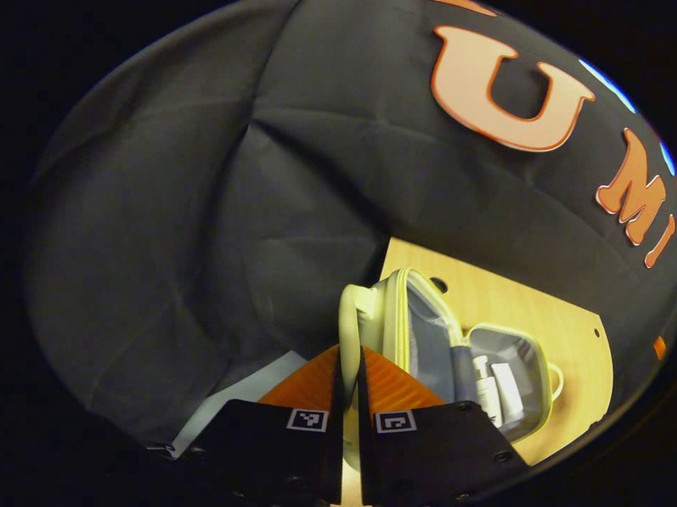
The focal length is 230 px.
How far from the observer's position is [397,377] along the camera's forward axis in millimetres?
96

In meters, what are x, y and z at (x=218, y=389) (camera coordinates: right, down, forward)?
(-0.493, 0.610, 0.648)

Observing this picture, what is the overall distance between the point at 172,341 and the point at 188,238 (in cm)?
29.6

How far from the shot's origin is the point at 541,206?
35.4 cm

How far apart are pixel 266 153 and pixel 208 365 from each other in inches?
29.31

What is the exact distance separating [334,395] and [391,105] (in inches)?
18.73

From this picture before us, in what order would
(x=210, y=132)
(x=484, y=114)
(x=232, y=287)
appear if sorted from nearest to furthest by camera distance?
(x=484, y=114)
(x=210, y=132)
(x=232, y=287)

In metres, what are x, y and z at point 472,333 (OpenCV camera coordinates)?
(0.255, 0.175, 0.353)

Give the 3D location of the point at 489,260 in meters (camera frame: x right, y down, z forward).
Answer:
(0.437, 0.023, 0.552)

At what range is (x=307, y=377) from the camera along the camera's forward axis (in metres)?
0.097

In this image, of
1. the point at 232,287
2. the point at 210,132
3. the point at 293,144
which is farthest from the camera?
the point at 232,287

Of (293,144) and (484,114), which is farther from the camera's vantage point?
(293,144)

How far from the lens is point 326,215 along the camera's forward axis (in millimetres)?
595

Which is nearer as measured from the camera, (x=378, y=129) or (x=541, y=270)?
(x=378, y=129)

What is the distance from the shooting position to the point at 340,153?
0.449 m

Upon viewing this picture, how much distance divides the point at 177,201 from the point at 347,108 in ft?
1.289

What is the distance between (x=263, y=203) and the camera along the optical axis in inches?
20.83

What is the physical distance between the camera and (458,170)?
0.396 m

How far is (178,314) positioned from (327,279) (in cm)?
46.3

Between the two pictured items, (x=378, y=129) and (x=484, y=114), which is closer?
(x=484, y=114)

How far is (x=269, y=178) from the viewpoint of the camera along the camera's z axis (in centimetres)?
49.8

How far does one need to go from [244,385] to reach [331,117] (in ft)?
3.585

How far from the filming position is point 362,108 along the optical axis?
35.3cm
